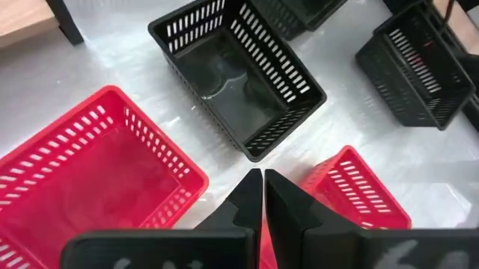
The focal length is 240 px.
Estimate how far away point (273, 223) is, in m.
0.09
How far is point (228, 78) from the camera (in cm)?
28.1
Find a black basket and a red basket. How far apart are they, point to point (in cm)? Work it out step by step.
Black basket: at (406, 60), depth ≈ 38.0 cm
Red basket: at (99, 175), depth ≈ 22.5 cm
Offset in the image plane ≈ 42.5 cm
Depth offset = 38.0 - 22.5 = 15.5 cm
Straight-line distance = sqrt(offset in the image plane^2 + depth offset^2) = sqrt(42.5^2 + 15.5^2) = 45.2 cm
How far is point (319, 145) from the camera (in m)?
0.31
